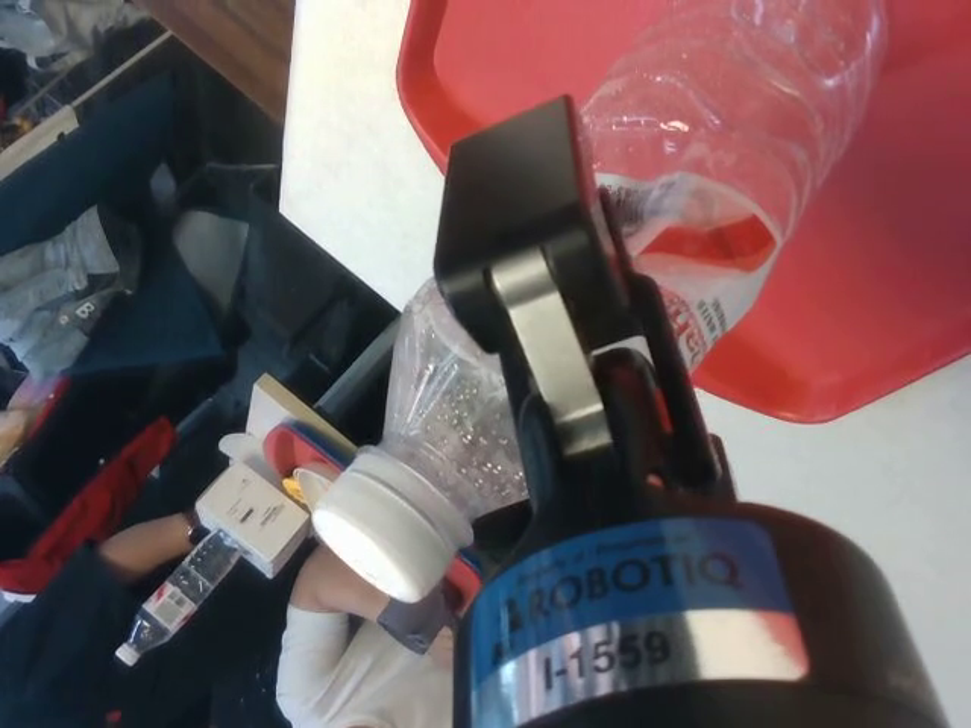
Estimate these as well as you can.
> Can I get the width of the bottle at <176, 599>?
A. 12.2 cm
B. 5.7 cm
B
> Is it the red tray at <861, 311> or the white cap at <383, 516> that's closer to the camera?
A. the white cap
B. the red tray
A
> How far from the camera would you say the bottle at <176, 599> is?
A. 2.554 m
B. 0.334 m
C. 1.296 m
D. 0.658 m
C
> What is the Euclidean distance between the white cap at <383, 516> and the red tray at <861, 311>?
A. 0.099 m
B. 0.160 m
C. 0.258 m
C
